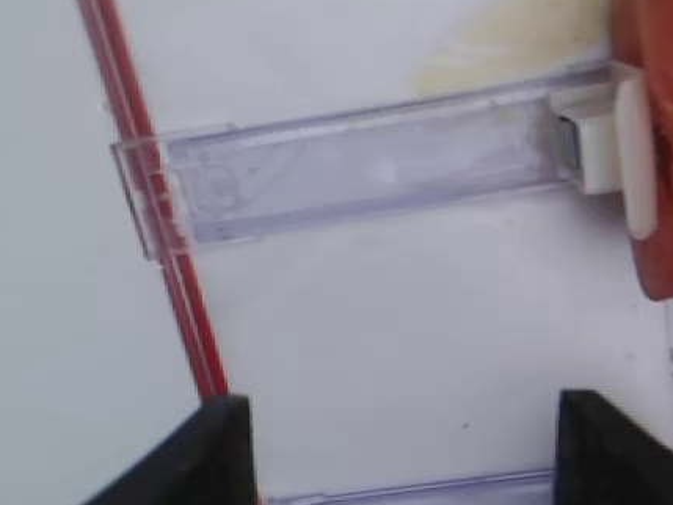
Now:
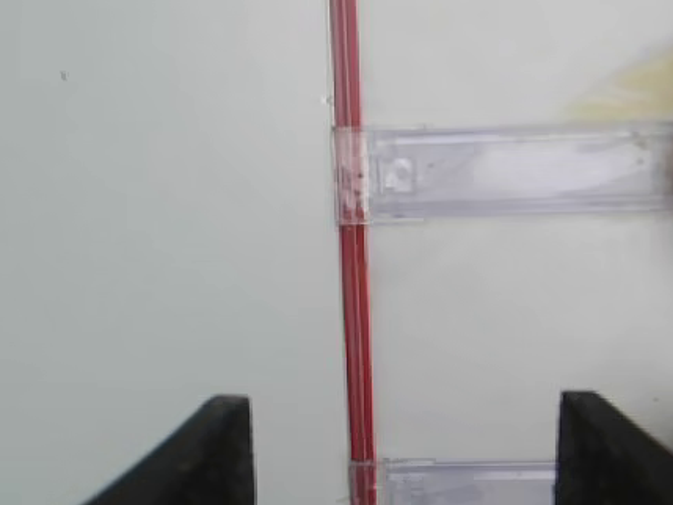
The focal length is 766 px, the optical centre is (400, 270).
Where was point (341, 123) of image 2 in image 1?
[125, 134]
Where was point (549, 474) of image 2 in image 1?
[457, 495]
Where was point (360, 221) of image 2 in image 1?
[180, 250]
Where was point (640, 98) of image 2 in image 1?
[495, 54]
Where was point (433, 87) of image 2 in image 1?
[233, 74]
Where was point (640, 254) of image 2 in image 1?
[523, 244]
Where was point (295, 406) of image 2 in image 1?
hidden
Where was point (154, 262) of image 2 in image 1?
out of view
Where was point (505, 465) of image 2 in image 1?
[405, 491]
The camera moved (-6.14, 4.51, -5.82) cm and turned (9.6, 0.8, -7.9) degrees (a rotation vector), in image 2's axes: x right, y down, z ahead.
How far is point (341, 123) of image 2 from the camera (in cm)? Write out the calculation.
Match in image 1: (125, 134)
Lens distortion: small
Corrected for the turn = (125, 134) rotated by (-9.6, -0.8, 7.9) degrees = (131, 226)
Disparity in x = 131 - 341 = -210 px
Pixels from centre = 131 - 400 = -269 px
Depth = (focal length * move right - pixels from centre * move ahead) / disparity = (766 * (-6.14) - (-269) * (-5.82)) / (-210) = (-4703.24 - 1565.58) / (-210) = -6268.82 / (-210) = 29.9 cm
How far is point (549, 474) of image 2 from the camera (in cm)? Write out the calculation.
Match in image 1: (457, 495)
Lens distortion: small
Corrected for the turn = (457, 495) rotated by (-9.6, -0.8, 7.9) degrees = (407, 648)
Disparity in y = 648 - 474 = 174 px
Pixels from centre = 648 - 270 = 378 px
Depth = (focal length * move down - pixels from centre * move ahead) / disparity = (766 * 4.51 - 378 * (-5.82)) / 174 = (3454.66 - (-2199.96)) / 174 = 5654.62 / 174 = 32.5 cm
